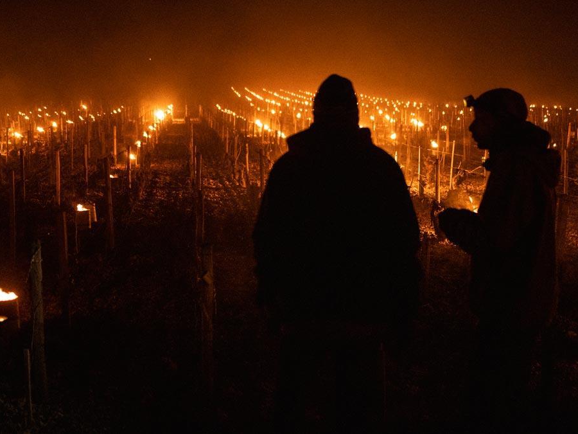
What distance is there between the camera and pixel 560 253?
22.5 ft

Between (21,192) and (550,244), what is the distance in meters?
12.4

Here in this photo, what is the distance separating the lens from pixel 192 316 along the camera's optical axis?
6.66 m

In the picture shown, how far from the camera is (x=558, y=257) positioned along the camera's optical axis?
22.3ft

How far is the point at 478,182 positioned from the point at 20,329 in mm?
14115

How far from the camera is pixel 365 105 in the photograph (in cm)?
5132

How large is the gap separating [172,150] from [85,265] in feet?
56.2

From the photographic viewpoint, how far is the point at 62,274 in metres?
6.58

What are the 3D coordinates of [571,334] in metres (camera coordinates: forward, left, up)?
(6.44, -3.59, -1.48)

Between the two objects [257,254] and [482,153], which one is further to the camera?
[482,153]

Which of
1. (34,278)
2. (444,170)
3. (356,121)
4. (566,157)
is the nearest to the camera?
(356,121)

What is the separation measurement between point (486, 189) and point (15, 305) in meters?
6.01

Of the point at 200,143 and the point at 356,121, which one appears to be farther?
the point at 200,143

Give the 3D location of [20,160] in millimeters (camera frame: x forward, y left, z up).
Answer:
(10936, 5639, 1189)

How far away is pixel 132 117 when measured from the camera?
156 ft

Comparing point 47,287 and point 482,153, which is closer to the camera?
point 47,287

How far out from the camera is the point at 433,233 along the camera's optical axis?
1195 cm

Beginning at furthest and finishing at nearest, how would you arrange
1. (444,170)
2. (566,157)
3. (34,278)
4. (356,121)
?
1. (444,170)
2. (566,157)
3. (34,278)
4. (356,121)

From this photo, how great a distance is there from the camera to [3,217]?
12.1 m

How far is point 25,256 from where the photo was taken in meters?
9.77

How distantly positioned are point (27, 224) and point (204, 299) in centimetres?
895

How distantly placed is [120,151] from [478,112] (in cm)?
2107

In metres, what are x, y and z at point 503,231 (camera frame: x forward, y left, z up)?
(2.36, -1.00, -0.07)
